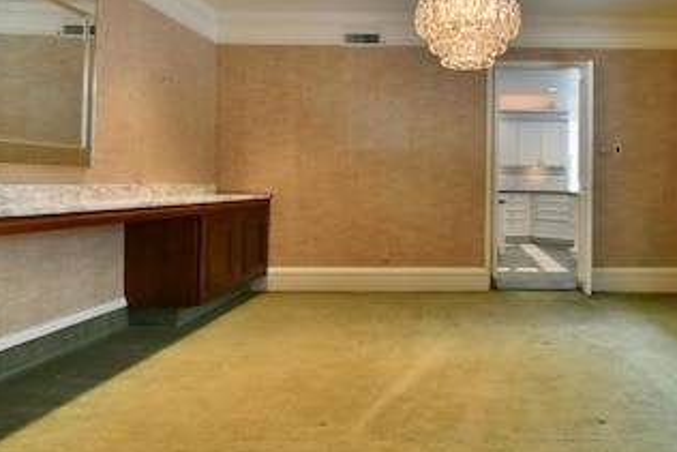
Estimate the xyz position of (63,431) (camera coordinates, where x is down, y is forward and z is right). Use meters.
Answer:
(0.79, 2.40, -1.00)

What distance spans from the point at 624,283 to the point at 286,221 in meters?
3.20

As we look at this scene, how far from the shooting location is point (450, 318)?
3.64 m

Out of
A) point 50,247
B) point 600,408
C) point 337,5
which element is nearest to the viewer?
point 600,408

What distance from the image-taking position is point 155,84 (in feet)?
13.4

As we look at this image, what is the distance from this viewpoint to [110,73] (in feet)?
12.0

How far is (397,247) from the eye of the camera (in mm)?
4614

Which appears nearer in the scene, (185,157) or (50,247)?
(50,247)

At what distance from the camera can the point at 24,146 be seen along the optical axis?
10.1 ft

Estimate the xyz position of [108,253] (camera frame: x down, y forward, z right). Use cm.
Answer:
(15, 379, -139)

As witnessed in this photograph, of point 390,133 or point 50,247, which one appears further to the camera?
point 390,133

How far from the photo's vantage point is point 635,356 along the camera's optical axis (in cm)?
258

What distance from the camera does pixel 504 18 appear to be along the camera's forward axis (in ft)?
8.44

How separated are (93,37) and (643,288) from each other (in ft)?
15.2

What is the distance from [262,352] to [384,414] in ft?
3.77

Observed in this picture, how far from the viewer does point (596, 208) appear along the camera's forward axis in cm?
411

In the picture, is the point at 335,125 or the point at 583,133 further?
the point at 335,125

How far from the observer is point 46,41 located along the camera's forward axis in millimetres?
3149

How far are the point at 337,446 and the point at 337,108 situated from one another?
10.7 ft

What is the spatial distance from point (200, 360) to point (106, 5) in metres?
2.34

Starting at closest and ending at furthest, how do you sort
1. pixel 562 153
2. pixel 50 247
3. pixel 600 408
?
1. pixel 600 408
2. pixel 50 247
3. pixel 562 153

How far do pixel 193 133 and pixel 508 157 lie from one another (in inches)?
222

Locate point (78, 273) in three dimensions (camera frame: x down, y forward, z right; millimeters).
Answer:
(250, 3571, -1459)
